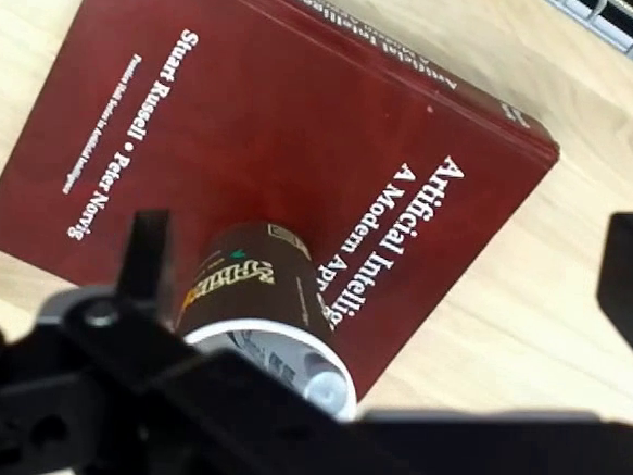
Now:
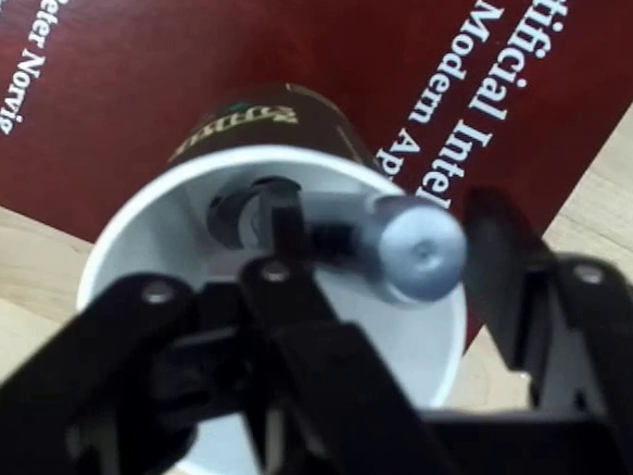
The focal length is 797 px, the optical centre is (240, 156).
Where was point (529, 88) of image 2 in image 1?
[418, 237]
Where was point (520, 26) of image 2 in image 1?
[414, 201]
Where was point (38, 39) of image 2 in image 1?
[105, 186]
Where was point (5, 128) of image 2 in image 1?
[78, 236]
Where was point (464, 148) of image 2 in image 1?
[375, 268]
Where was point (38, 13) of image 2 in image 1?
[106, 171]
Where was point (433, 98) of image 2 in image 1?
[357, 238]
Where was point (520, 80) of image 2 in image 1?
[413, 232]
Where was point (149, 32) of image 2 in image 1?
[177, 187]
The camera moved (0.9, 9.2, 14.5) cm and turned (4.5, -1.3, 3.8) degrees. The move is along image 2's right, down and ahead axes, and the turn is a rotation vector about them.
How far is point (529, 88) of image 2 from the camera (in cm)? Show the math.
In image 1: (418, 237)
Lens distortion: small
Without the rotation = (418, 237) rotated by (-4.5, 1.3, -3.8) degrees = (446, 289)
Disparity in y = 289 − 88 = 201 px
Pixels from centre = 289 − 156 = 133 px
Depth = (focal length × move down − pixels from centre × move ahead) ÷ disparity = (797 × 9.2 − 133 × 14.5) ÷ 201 = (7332.4 − 1928.5) ÷ 201 = 5403.9 ÷ 201 = 26.9 cm
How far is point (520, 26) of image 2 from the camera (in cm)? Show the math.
In image 1: (414, 201)
Lens distortion: small
Without the rotation = (414, 201) rotated by (-4.5, 1.3, -3.8) degrees = (439, 252)
Disparity in y = 252 − 26 = 226 px
Pixels from centre = 252 − 156 = 96 px
Depth = (focal length × move down − pixels from centre × move ahead) ÷ disparity = (797 × 9.2 − 96 × 14.5) ÷ 226 = (7332.4 − 1392) ÷ 226 = 5940.4 ÷ 226 = 26.3 cm
